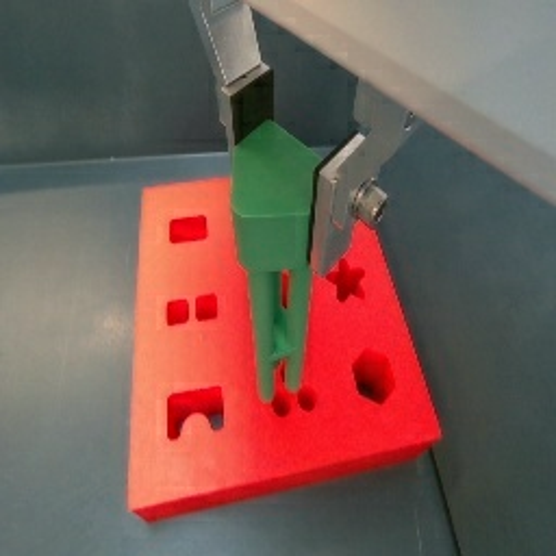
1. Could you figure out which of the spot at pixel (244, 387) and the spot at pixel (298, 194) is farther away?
spot at pixel (244, 387)
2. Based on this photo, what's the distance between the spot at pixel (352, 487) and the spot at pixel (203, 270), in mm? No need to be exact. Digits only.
191
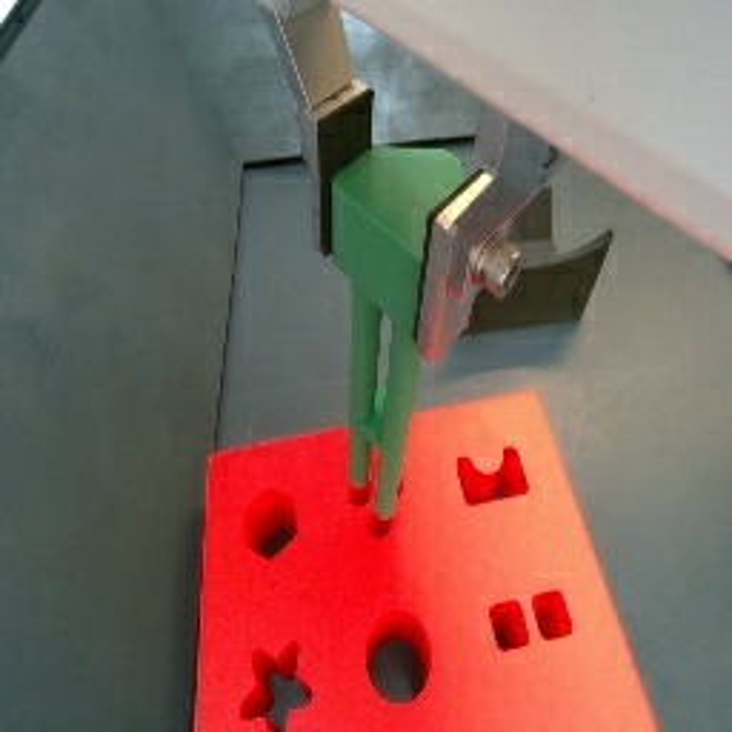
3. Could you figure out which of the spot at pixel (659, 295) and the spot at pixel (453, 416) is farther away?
spot at pixel (659, 295)
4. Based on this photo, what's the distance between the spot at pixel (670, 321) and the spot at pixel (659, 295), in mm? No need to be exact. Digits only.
25
